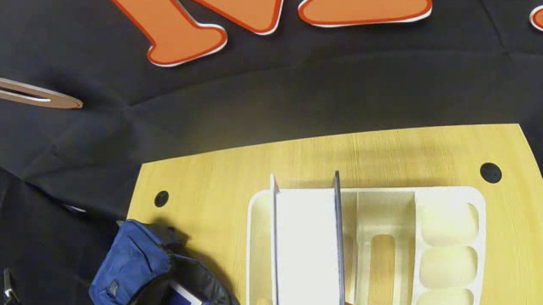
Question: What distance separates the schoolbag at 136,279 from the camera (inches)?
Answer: I'd estimate 19.9 in.

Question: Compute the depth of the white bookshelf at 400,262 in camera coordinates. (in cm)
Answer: Roughly 43.5 cm.

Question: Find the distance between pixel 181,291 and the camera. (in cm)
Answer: Pixel 181,291 sits about 51.3 cm away.

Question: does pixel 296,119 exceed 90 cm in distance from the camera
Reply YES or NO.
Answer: NO.

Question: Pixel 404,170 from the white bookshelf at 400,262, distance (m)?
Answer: Looks like 0.230 m.

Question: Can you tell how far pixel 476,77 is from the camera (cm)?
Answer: Around 33.5 cm.

